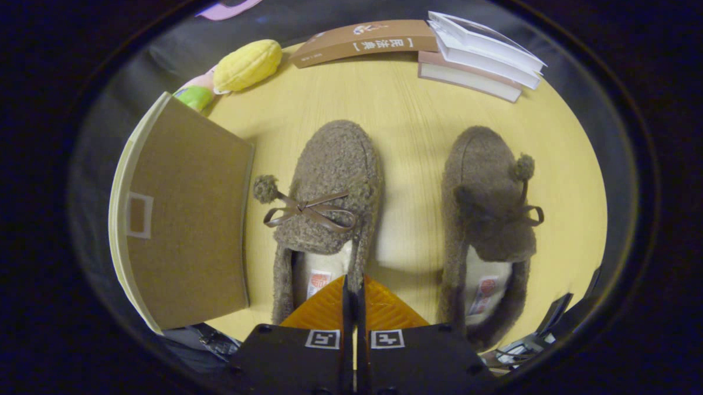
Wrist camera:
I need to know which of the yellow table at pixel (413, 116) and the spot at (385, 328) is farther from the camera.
the yellow table at pixel (413, 116)
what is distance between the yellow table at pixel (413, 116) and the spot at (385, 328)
24.2 centimetres
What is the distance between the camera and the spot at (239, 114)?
31.2 centimetres
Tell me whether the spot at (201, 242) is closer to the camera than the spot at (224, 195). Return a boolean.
true
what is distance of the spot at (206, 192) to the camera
17.2 centimetres
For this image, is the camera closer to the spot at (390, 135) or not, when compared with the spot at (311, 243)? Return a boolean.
false
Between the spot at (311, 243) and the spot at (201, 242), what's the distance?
13.9 centimetres
